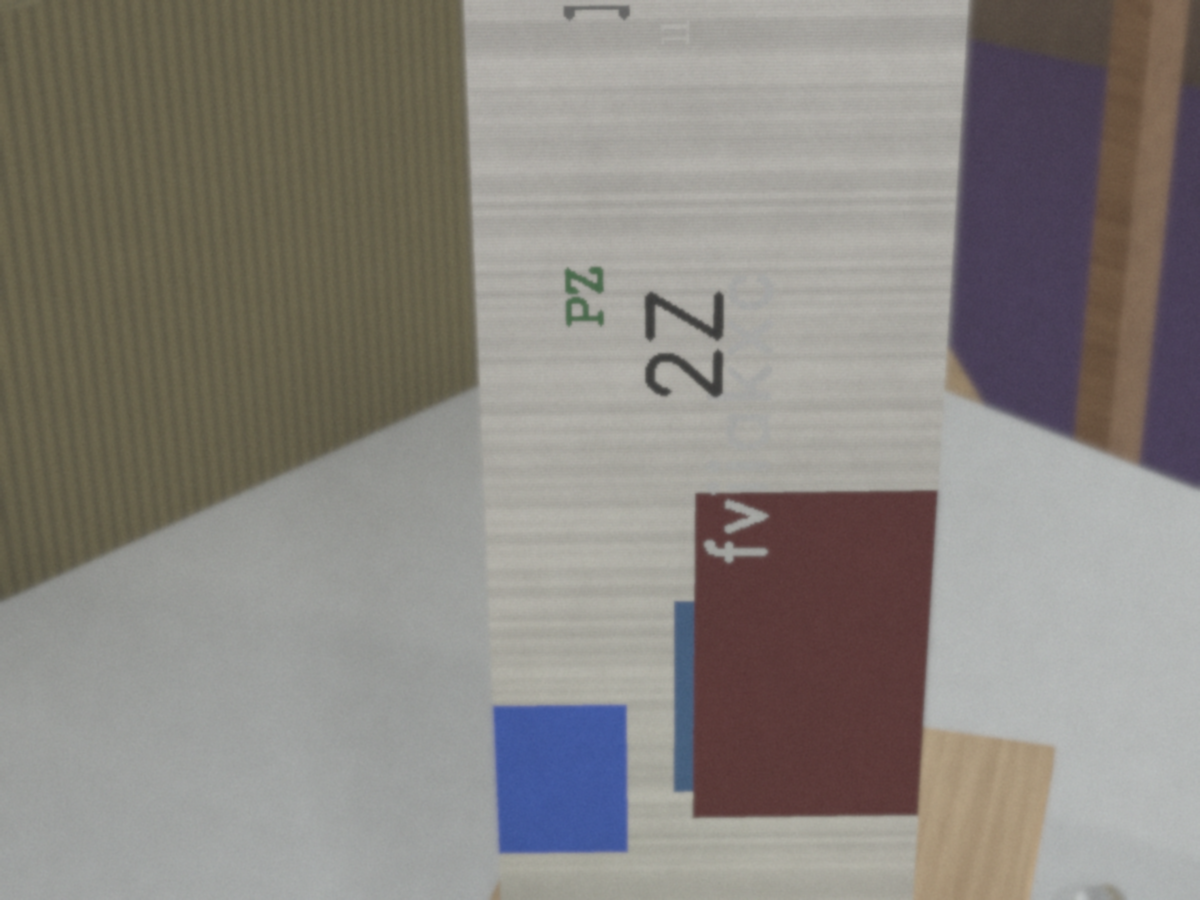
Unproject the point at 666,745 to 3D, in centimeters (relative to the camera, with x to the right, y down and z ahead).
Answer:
(1.1, 5.1, 41.6)

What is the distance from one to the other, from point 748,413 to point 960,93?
6.2cm

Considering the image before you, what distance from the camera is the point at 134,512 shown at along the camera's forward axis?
1198 millimetres

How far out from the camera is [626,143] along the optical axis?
363mm

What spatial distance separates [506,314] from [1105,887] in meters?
0.609

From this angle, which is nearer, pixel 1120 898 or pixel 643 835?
pixel 643 835

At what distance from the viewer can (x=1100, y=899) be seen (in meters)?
0.912

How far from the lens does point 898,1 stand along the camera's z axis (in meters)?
0.352

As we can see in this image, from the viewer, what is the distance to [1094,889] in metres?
0.917

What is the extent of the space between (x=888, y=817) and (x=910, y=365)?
0.291 feet

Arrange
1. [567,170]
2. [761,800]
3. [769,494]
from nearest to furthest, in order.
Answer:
[567,170], [769,494], [761,800]

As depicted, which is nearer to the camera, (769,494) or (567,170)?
(567,170)

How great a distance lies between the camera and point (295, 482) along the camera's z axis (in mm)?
1256

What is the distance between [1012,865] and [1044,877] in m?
0.489

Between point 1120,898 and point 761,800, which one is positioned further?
point 1120,898

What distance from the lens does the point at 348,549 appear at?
1196mm

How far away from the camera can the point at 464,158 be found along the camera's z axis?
1.282 metres

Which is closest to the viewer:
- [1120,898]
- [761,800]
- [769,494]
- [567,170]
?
[567,170]

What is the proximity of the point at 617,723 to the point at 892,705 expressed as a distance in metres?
0.047

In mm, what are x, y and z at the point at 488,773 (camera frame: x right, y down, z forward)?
(-48, 138, 1031)

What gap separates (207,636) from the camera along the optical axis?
1128 mm

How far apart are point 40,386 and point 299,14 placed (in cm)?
21.9

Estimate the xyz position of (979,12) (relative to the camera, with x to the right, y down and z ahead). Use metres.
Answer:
(0.735, -0.847, 4.669)
